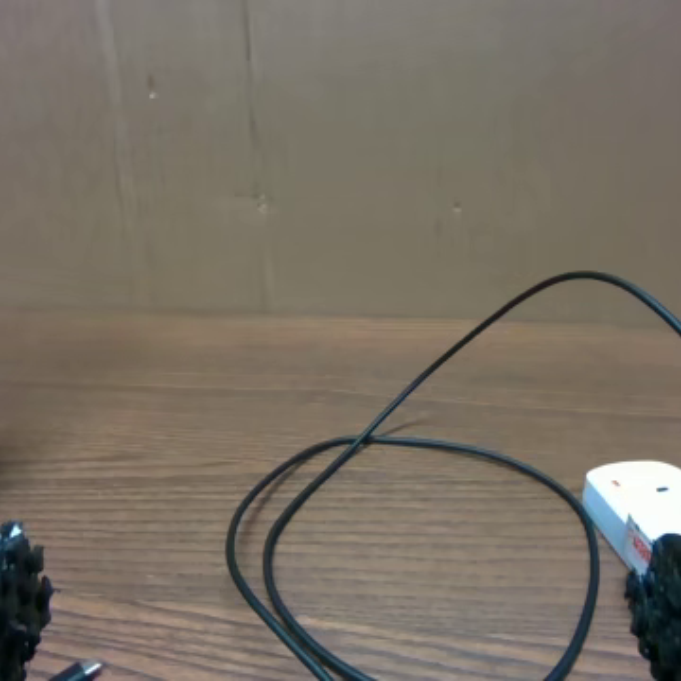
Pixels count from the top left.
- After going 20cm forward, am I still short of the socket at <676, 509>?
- Nope
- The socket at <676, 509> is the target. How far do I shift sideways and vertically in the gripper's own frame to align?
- Right: 16cm; down: 13cm
